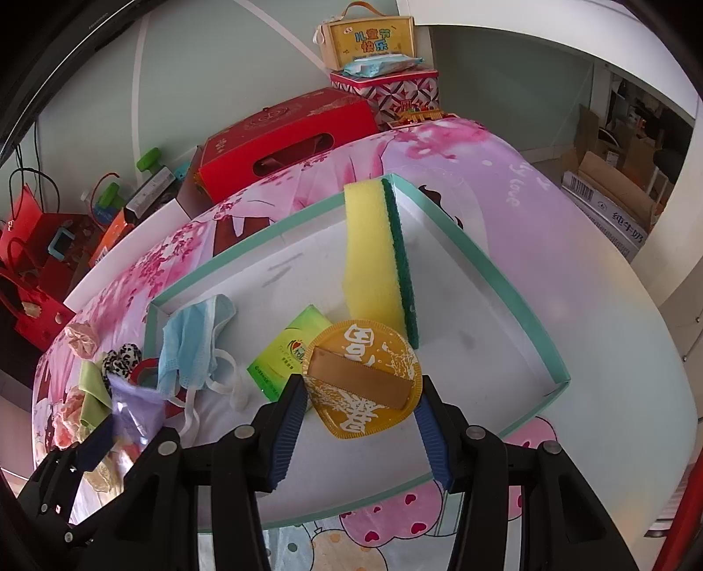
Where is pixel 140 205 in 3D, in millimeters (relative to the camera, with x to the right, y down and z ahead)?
(-399, -193, 354)

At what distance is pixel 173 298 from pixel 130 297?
15.1 cm

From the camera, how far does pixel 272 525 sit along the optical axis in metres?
0.11

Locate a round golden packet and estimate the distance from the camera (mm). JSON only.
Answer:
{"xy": [365, 378], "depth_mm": 104}

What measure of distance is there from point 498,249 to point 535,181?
5.49 inches

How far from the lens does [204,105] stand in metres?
0.44

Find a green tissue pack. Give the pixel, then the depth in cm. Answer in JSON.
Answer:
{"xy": [286, 347], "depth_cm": 17.0}

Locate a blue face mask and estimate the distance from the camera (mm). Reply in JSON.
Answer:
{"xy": [193, 343], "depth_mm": 185}

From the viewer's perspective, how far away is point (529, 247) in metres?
0.20

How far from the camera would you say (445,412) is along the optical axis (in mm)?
86

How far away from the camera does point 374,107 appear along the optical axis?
446 millimetres

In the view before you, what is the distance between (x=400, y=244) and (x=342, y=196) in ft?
0.44

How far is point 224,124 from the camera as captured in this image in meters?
0.50

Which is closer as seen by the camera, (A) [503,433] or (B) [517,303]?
(A) [503,433]

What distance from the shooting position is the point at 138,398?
0.12m

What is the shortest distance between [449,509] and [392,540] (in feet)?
0.13

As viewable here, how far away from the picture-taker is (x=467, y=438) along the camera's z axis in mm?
71

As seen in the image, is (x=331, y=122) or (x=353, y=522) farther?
(x=331, y=122)

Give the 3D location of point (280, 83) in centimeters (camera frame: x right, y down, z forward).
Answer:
(-18.7, -56.3, 47.6)

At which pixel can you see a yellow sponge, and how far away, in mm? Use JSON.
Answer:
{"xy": [374, 255], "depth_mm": 131}

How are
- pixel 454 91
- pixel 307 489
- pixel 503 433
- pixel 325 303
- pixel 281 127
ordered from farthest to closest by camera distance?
pixel 454 91
pixel 281 127
pixel 325 303
pixel 307 489
pixel 503 433
